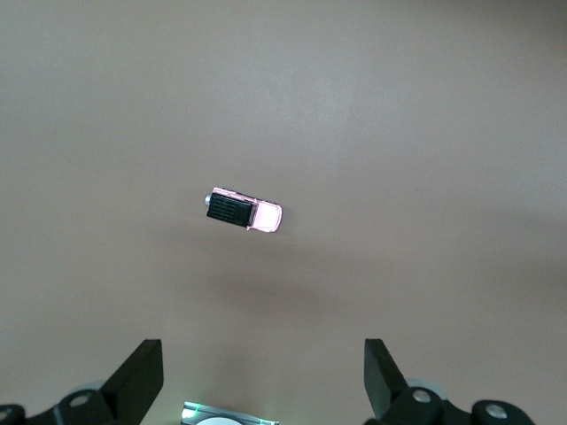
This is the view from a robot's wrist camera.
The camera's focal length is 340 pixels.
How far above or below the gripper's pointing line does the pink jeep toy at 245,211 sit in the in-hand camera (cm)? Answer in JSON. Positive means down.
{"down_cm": -3.5}
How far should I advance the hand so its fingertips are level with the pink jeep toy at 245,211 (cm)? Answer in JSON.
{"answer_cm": 41.3}
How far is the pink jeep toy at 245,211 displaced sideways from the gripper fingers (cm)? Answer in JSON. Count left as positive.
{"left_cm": 5.8}
